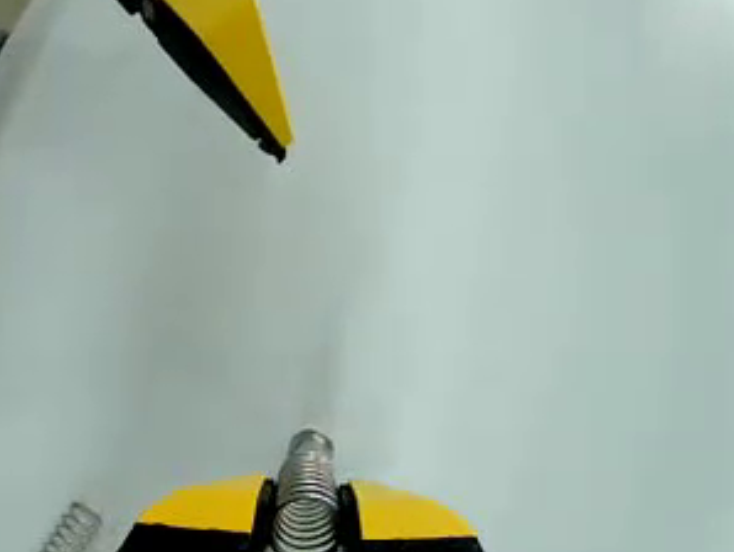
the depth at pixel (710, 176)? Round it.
The camera is 25 centimetres from pixel (710, 176).
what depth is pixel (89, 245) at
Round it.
It's about 21 centimetres away.
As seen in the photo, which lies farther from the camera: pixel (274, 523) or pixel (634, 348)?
Pixel (634, 348), it's more distant.
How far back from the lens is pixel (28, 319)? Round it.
Close to 20 centimetres.
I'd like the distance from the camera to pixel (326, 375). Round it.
Somewhere near 21 centimetres.
